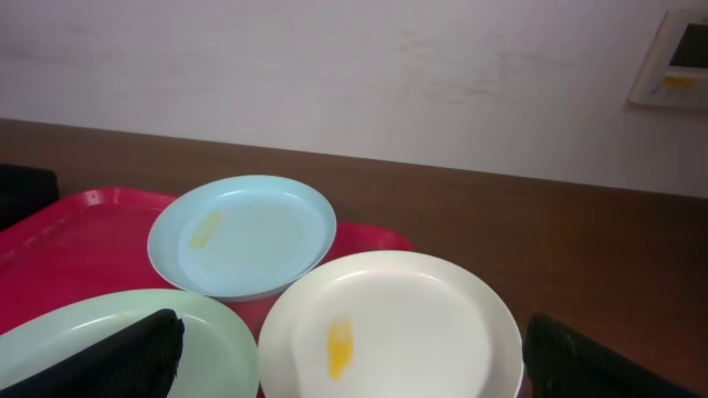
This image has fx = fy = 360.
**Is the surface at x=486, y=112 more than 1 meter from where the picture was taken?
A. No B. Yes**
A

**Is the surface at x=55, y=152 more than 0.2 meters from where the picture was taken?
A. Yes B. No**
A

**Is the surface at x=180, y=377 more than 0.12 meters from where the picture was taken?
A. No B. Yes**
B

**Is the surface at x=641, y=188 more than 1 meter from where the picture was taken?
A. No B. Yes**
A

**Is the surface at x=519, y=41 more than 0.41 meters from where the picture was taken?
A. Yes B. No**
A

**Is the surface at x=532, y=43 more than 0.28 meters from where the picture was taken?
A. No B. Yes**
B

